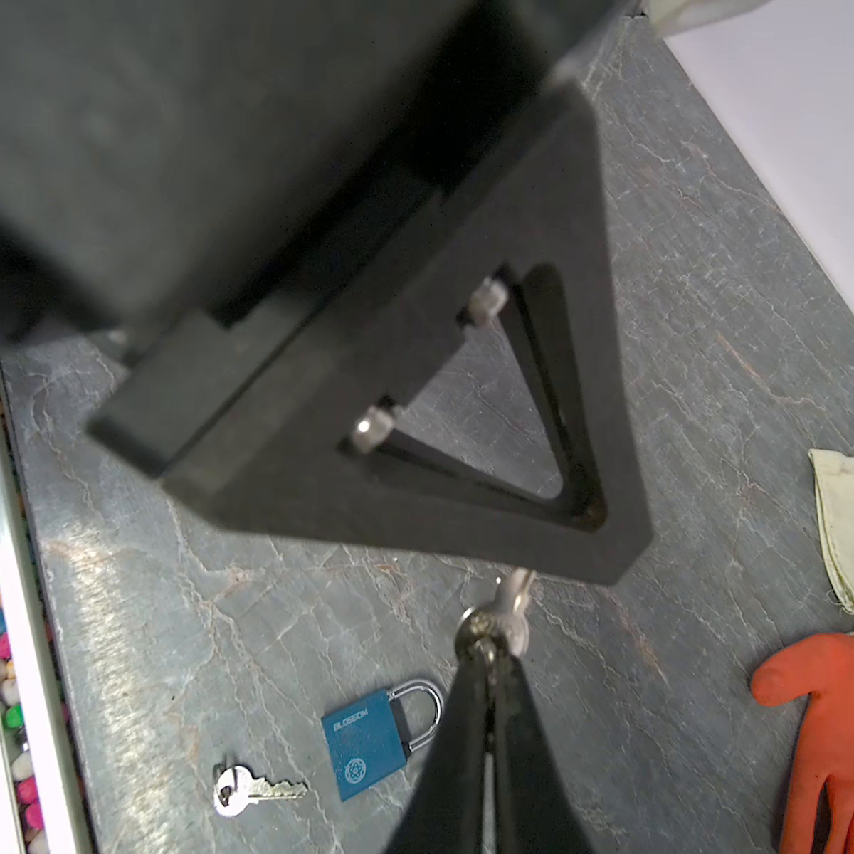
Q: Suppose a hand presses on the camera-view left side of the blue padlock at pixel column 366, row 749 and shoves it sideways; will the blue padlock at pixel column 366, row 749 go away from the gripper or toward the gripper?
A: toward the gripper
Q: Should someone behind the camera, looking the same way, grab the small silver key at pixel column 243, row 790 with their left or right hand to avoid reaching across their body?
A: left
